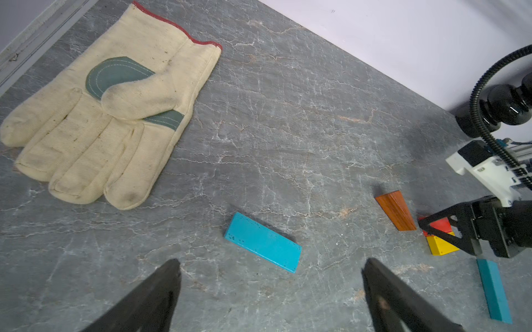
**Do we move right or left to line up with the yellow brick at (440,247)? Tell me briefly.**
Right, no doubt.

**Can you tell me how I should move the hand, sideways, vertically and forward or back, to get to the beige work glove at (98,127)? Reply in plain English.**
7.0 inches to the left, 1.2 inches up and 5.0 inches forward from the fingertips.

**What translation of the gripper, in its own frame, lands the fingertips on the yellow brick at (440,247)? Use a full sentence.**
It's 11.4 inches to the right, 6.7 inches down and 6.2 inches forward in the gripper's frame.

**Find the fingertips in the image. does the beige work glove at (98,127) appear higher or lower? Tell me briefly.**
The beige work glove at (98,127) is higher in the image.

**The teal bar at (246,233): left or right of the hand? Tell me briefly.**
Left, judging by the image.

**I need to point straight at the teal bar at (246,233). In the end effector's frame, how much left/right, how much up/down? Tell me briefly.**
It's 1.0 inches to the left and 2.9 inches down.

